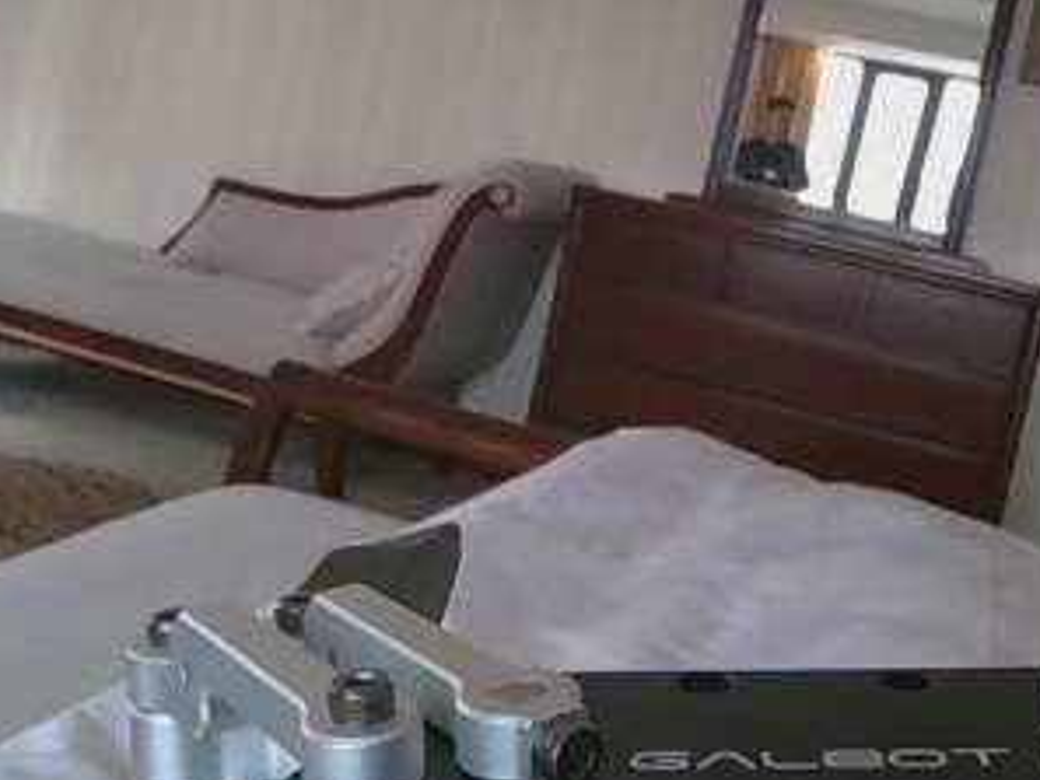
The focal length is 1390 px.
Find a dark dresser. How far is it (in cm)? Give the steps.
Location: (849, 358)
Edges: (554, 297), (1026, 399)
Size in the image = √((1026 - 554)² + (399 - 297)²) = 483 px
Real size ≈ 112.0 cm
Distance from the camera = focal length · real size / size in the image = 1390 · 112.0 / 483 = 322.3 cm
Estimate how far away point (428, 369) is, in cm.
320.8
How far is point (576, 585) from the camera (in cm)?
109.9
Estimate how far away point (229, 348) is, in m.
3.138
